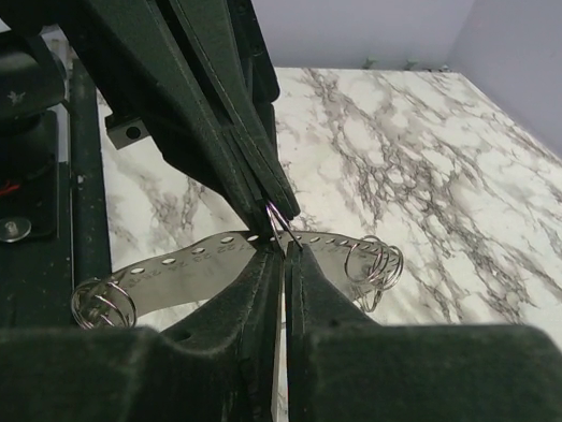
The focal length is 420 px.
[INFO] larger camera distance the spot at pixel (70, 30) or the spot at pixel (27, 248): the spot at pixel (27, 248)
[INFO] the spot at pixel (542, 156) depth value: 68.0 centimeters
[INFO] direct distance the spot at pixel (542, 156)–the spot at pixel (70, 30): 73.8 centimeters
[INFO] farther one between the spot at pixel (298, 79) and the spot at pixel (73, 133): the spot at pixel (298, 79)
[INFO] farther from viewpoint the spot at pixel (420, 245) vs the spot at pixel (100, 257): the spot at pixel (420, 245)
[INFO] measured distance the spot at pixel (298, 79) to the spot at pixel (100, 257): 43.9 centimeters
